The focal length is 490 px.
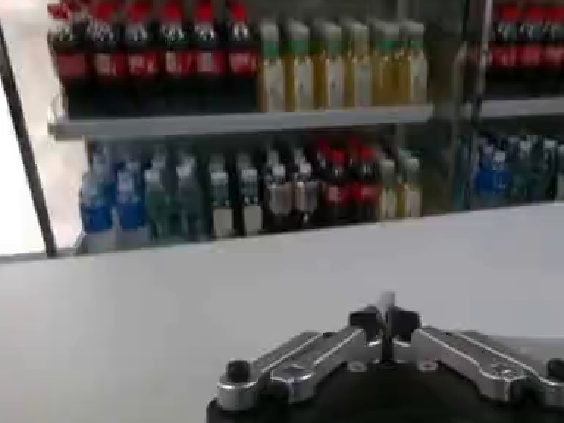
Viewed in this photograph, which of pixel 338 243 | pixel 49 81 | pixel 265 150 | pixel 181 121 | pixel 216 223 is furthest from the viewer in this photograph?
pixel 49 81

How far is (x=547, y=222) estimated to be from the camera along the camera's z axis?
1.449 ft

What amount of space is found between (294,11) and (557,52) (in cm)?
75.0

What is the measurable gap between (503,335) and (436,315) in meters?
0.045

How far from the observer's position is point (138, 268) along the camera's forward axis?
408 mm

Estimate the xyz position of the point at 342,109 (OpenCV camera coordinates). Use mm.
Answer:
(153, -253, 1190)

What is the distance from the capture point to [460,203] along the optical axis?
121.7 centimetres

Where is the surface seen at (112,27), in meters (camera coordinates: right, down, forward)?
(-0.358, -0.395, 1.087)

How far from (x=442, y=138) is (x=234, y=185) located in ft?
1.807

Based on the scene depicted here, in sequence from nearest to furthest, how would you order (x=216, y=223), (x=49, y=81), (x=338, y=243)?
(x=338, y=243) → (x=216, y=223) → (x=49, y=81)

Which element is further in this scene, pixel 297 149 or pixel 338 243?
pixel 297 149

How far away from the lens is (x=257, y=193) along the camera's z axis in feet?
4.144

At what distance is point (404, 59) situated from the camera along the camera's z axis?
1172 millimetres

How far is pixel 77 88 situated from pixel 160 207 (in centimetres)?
31.8

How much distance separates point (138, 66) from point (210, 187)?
1.046 feet

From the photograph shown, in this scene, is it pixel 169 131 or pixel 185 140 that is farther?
pixel 185 140

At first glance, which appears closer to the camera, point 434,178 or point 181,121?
point 181,121

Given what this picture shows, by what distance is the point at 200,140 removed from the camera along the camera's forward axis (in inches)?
55.36

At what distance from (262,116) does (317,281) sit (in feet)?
2.718

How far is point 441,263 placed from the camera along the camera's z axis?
387mm

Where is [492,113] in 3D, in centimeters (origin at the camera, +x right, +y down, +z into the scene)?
(55.8, -25.9, 121.5)

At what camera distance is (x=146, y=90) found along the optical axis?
1.136 metres

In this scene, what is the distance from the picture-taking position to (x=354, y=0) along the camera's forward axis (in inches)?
56.33
